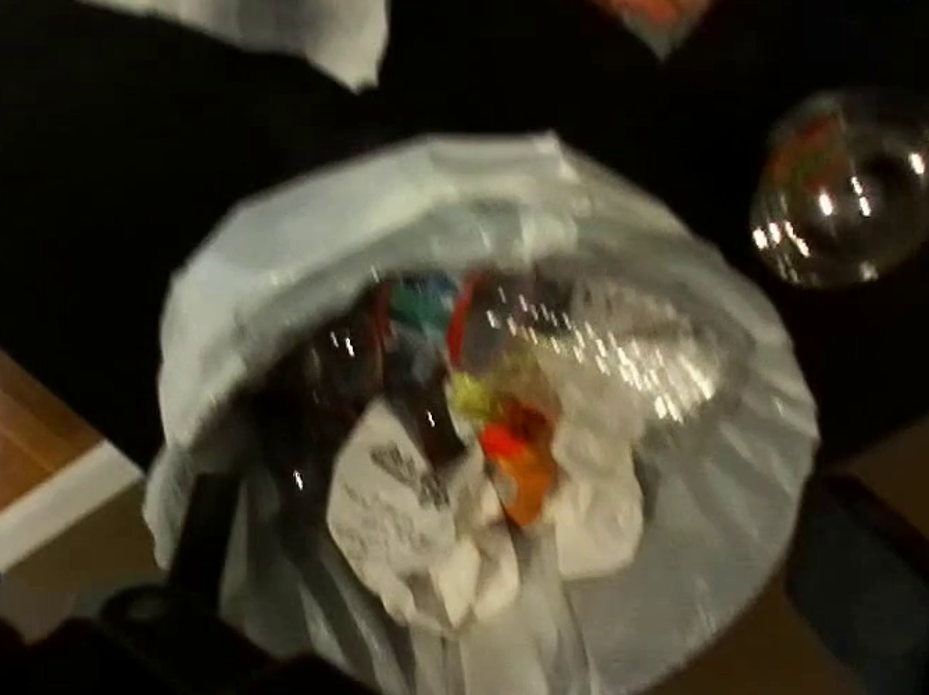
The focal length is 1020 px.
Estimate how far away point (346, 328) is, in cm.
47.8
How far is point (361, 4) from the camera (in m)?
0.559
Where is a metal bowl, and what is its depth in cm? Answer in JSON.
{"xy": [857, 189], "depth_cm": 61.9}
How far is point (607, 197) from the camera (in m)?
0.398
